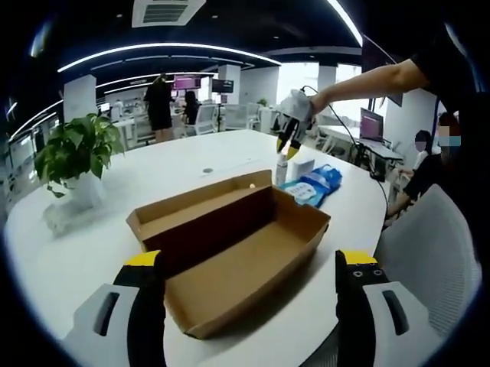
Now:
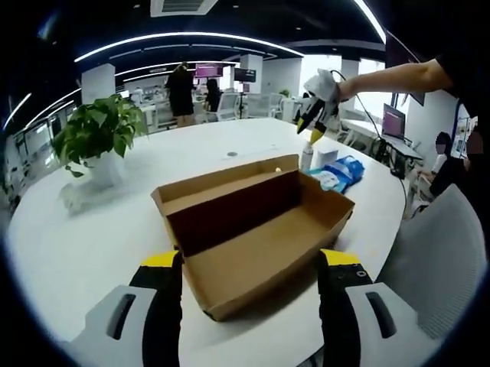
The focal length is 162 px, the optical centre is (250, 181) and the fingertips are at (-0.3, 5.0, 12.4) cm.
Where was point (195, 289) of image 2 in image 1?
[175, 311]
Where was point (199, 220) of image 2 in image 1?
[175, 243]
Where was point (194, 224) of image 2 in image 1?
[171, 246]
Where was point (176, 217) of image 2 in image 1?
[152, 241]
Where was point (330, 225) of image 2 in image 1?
[307, 239]
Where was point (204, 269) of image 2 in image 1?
[183, 290]
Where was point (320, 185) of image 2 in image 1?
[294, 200]
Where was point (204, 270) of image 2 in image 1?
[184, 290]
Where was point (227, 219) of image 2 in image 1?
[202, 240]
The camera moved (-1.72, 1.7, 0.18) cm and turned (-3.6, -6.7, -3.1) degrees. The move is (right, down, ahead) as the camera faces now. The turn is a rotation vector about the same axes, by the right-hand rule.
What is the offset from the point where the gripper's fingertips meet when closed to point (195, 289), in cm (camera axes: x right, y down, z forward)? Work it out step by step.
Match in image 1: (175, 311)
Lens distortion: too large to triangulate
Depth ~ 13.2 cm
Right of the camera ~ -5.6 cm
Down from the camera ~ 11.1 cm
From the fingertips = (right, down, depth) - fingertips = (-5.6, 11.1, 13.2) - (-0.3, 5.0, 12.4) = (-5.3, 6.1, 0.8) cm
Is that point where the fingertips would close? no
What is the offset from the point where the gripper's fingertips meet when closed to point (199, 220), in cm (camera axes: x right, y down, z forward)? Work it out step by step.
Match in image 1: (175, 243)
Lens distortion: too large to triangulate
Depth ~ 24.8 cm
Right of the camera ~ -8.3 cm
Down from the camera ~ 6.3 cm
From the fingertips = (right, down, depth) - fingertips = (-8.3, 6.3, 24.8) - (-0.3, 5.0, 12.4) = (-8.0, 1.3, 12.4) cm
Is that point where the fingertips would close? no
